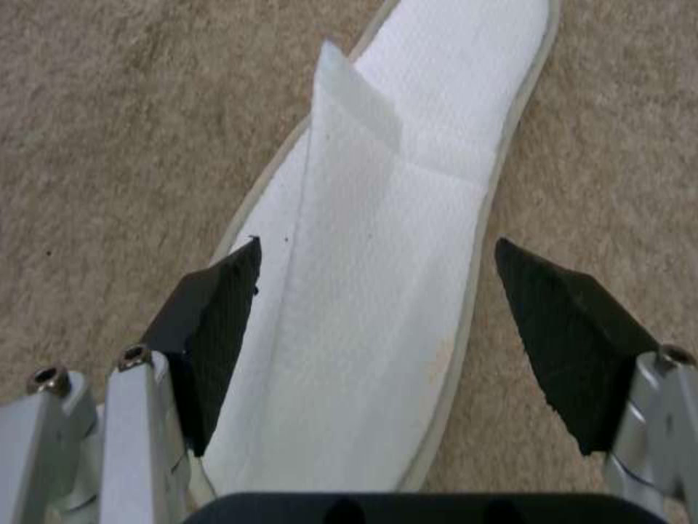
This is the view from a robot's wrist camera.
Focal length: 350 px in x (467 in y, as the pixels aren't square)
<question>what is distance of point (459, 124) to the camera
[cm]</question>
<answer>approximately 17.7 centimetres</answer>
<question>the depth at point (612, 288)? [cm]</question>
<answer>approximately 18.4 centimetres</answer>
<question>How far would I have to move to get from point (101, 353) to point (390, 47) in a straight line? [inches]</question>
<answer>approximately 7.1 inches</answer>
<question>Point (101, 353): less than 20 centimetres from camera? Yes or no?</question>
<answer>yes</answer>
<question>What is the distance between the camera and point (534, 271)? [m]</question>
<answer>approximately 0.108 metres</answer>
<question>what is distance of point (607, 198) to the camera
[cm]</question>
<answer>approximately 19.8 centimetres</answer>
